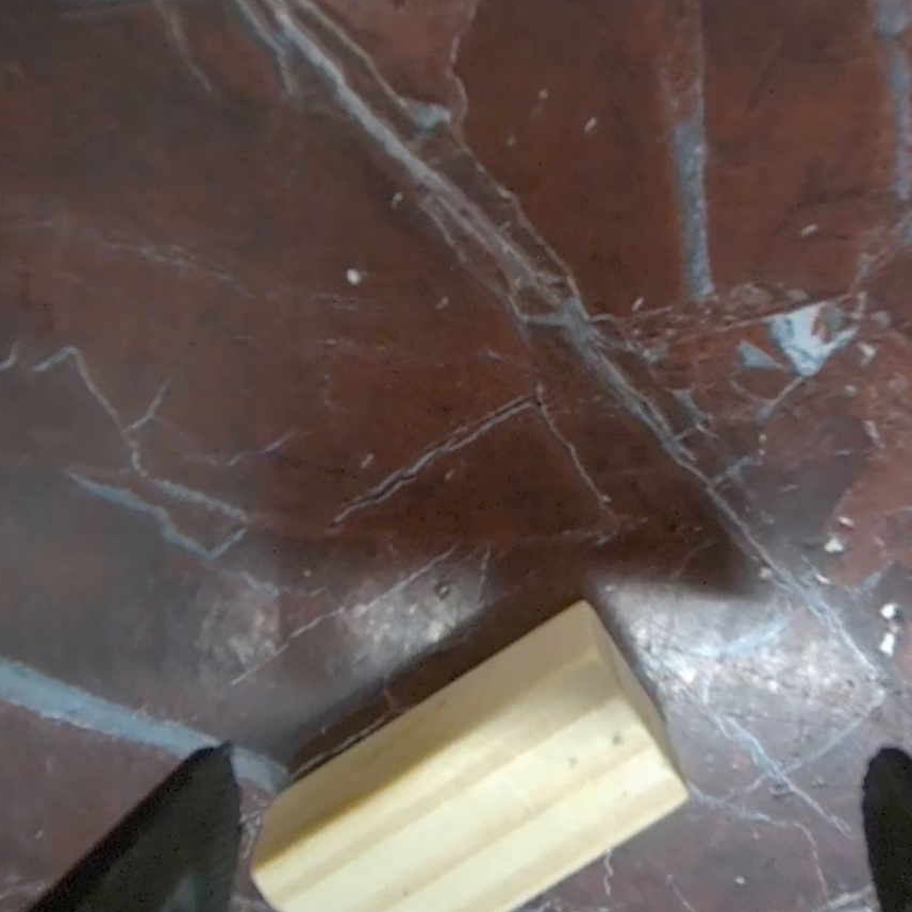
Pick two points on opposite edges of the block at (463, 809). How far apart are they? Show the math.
Real span ≈ 3.2 cm
Endpoints: (403, 714), (522, 902)
Span in pixels = √((522 − 403)² + (902 − 714)²) = 222 px
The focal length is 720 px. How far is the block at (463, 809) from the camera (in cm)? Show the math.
Distance = focal length × real span ÷ span in pixels = 720 × 3.2 ÷ 222 = 10.4 cm
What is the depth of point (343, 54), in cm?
9.3
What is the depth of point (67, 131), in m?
0.092
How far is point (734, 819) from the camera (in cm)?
12.8
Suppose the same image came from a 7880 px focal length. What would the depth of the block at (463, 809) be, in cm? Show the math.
Distance = focal length × real span ÷ span in pixels = 7880 × 3.2 ÷ 222 = 113.6 cm
